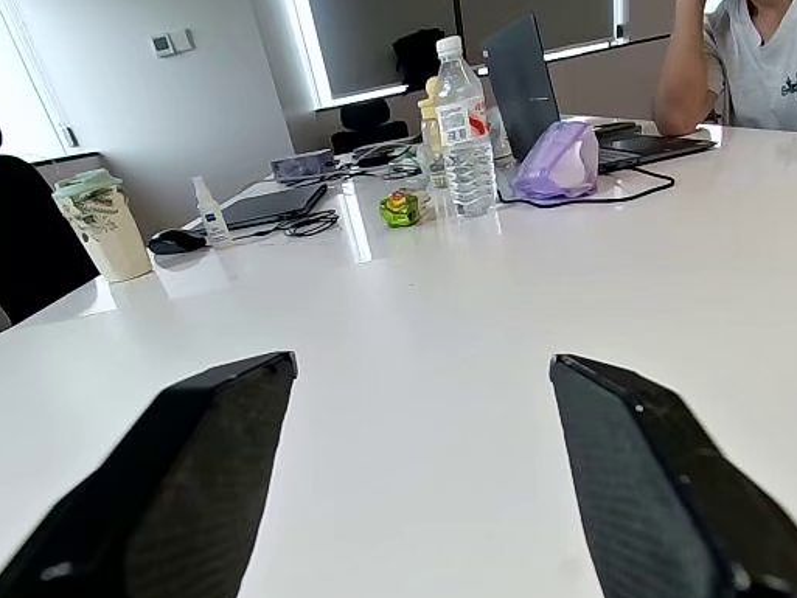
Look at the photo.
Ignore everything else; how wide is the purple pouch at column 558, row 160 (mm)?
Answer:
~110 mm
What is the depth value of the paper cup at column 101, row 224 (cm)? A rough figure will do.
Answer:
~67 cm
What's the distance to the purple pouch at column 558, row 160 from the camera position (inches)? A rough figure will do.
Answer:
~25 in
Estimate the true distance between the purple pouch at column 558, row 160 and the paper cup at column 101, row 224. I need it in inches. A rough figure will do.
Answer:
~25 in
